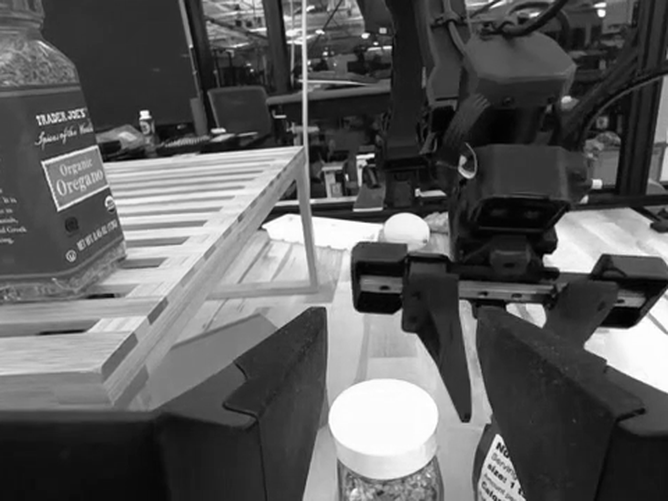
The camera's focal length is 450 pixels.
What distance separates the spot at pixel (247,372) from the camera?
7.2 centimetres
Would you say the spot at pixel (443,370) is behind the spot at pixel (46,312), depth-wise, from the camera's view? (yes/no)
yes
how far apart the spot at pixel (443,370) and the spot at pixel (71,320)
18.3 centimetres
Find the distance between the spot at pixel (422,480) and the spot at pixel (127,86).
298.4 centimetres
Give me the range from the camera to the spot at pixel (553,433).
6.9 centimetres
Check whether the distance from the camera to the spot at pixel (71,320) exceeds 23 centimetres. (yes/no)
no
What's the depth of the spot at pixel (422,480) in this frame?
18.1 centimetres
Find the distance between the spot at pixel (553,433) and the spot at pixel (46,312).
15.9 centimetres
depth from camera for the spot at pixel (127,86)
268.2 centimetres
